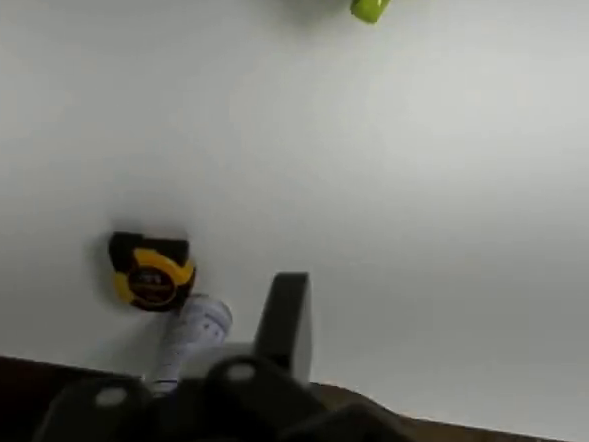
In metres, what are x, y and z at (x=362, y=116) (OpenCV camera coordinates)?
(0.056, -0.085, 0.591)

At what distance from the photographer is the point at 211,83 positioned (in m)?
0.590

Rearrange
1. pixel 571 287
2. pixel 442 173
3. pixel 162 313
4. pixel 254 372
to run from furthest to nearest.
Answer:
pixel 162 313, pixel 571 287, pixel 442 173, pixel 254 372

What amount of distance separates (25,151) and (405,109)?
12.63 inches

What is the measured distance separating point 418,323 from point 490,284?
8.3cm

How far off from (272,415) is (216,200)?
55.5 centimetres

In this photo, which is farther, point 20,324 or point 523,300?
point 20,324

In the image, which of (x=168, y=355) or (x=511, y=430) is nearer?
(x=168, y=355)

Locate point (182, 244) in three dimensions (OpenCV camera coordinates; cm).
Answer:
(-10.0, 2.1, 68.0)

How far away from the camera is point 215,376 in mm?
116

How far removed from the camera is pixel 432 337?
28.39 inches

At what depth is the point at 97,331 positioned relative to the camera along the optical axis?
75.8 centimetres

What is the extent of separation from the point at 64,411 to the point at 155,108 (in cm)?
51.8

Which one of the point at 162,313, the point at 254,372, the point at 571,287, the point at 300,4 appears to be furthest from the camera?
the point at 162,313

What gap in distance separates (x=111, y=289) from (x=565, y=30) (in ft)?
1.550

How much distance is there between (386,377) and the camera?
75.8 centimetres

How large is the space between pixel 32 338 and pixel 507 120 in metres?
0.515

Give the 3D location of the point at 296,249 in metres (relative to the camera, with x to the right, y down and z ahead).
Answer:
(0.003, 0.026, 0.675)

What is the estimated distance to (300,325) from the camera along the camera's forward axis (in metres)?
0.138

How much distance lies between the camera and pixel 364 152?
610mm

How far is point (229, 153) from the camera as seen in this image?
624mm

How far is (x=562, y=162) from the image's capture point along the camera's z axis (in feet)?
1.952

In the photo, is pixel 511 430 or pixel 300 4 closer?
pixel 300 4
